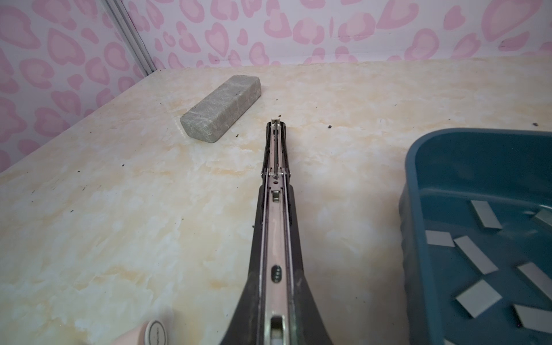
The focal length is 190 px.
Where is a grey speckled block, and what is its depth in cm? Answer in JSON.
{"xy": [208, 120], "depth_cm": 29.8}
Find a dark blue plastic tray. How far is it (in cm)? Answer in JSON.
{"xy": [464, 164], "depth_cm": 17.5}
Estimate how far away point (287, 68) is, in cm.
46.6
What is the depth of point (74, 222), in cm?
25.1
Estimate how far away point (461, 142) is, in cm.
16.4
